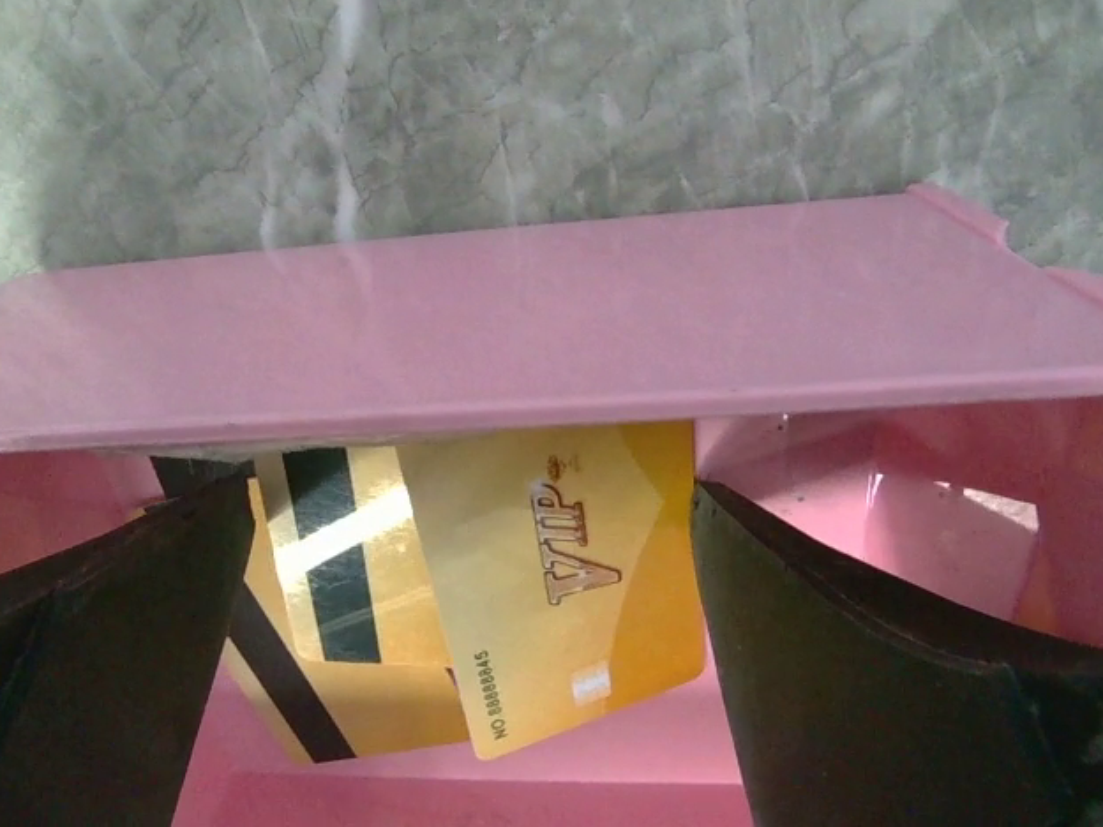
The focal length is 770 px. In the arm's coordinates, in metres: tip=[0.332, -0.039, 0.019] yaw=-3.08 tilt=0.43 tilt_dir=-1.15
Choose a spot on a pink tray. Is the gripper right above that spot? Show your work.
Pink tray: at (978, 378)
Going straight down, the gripper lands at: (466, 496)
Offset right in the picture ~ 0.059 m
Offset up in the picture ~ 0.054 m
Picture right, in the arm's axes = (cos(yaw), sin(yaw)) = (cos(-3.08), sin(-3.08)) = (-0.998, -0.062)
Picture up, in the arm's axes = (-sin(yaw), cos(yaw)) = (0.062, -0.998)
Move = offset right * picture right + offset up * picture up = 0.059 * (-0.998, -0.062) + 0.054 * (0.062, -0.998) = (-0.056, -0.058) m
Goal = tip + move = (0.332, -0.039) + (-0.056, -0.058) = (0.276, -0.097) m
Length of the move = sqrt((-0.056)**2 + (-0.058)**2) = 0.081 m
Lined up (within 0.02 m)? 0.081 >= 0.02, so no
